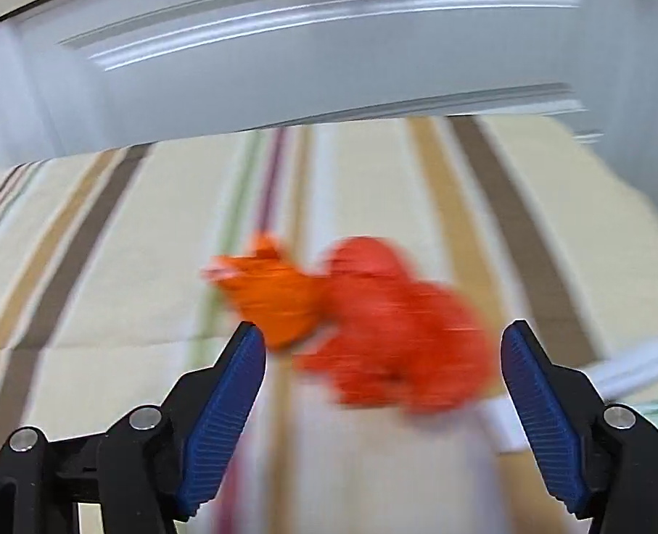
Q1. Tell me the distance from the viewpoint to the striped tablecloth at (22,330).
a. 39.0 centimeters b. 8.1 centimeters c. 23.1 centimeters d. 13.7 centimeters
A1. c

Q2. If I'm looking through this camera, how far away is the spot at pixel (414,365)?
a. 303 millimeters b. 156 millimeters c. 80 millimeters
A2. b

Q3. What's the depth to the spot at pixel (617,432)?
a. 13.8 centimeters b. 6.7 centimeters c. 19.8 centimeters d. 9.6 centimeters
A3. b

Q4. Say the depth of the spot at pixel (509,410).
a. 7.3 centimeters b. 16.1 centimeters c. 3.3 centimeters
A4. b

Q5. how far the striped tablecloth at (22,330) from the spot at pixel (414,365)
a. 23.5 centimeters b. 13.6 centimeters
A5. a

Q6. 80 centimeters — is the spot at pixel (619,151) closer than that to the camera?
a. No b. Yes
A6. b

